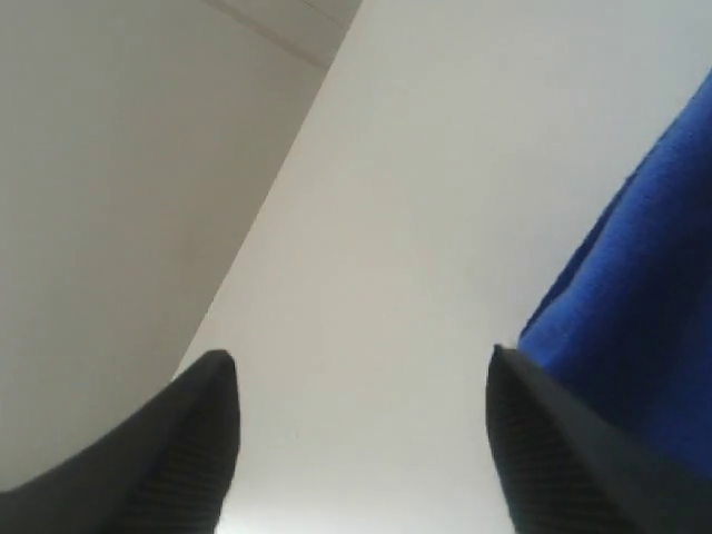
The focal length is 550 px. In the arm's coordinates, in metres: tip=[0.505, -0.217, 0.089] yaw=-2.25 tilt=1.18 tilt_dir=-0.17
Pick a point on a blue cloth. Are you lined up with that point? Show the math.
Blue cloth: at (619, 328)
Spot straight below the gripper: (563, 445)
Offset right in the image ≈ 0.032 m
Offset up in the image ≈ 0.021 m
Image right, in the arm's axes = (cos(yaw), sin(yaw)) = (cos(-2.25), sin(-2.25)) = (-0.628, -0.778)
Image up, in the arm's axes = (-sin(yaw), cos(yaw)) = (0.778, -0.628)
Move = offset right * image right + offset up * image up = 0.032 * (-0.628, -0.778) + 0.021 * (0.778, -0.628) = (-0.004, -0.038) m
New position = tip + move = (0.505, -0.217) + (-0.004, -0.038) = (0.501, -0.255) m
Length of the move = sqrt((-0.004)^2 + (-0.038)^2) = 0.038 m
Lined up (within 0.02 m)? 0.038 >= 0.02, so no
